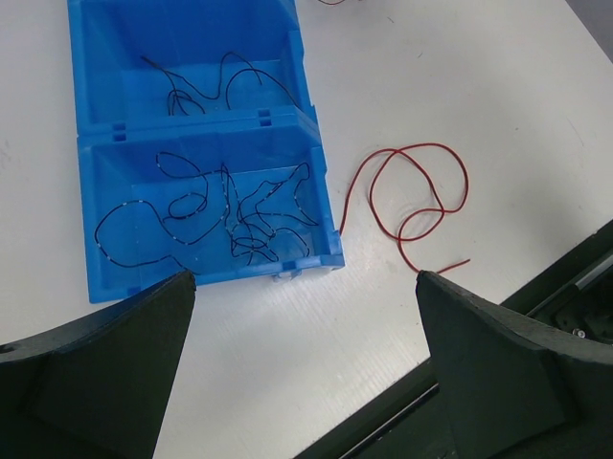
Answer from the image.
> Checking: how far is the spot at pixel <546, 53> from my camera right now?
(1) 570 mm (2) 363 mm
1
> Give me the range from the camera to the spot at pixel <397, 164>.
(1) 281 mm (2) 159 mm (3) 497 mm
3
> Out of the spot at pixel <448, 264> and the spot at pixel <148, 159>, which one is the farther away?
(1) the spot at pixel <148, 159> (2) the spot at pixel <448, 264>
2
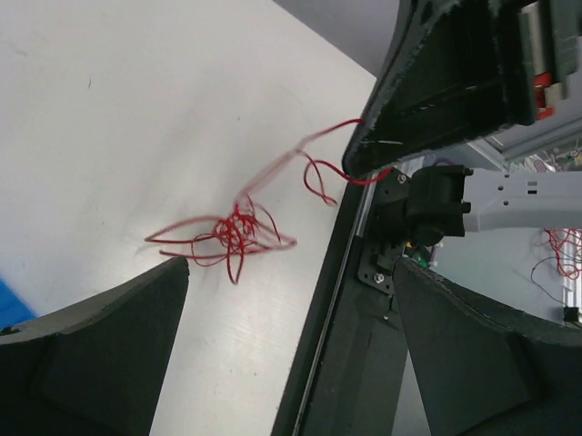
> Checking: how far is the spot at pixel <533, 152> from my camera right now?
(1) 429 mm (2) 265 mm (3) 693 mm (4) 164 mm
3
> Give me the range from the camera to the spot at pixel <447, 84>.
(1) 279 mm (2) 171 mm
2
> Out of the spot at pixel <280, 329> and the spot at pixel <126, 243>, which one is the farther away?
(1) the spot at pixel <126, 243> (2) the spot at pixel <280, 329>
2
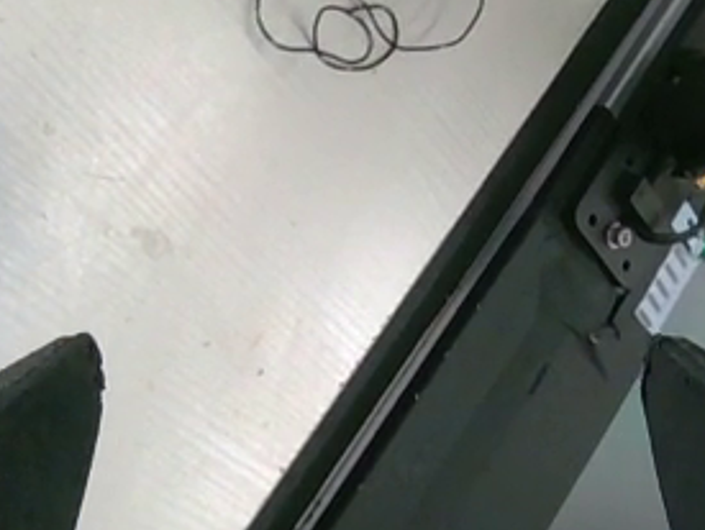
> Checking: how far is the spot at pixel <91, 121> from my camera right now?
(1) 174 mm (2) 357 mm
2
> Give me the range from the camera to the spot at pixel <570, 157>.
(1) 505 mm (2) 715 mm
1
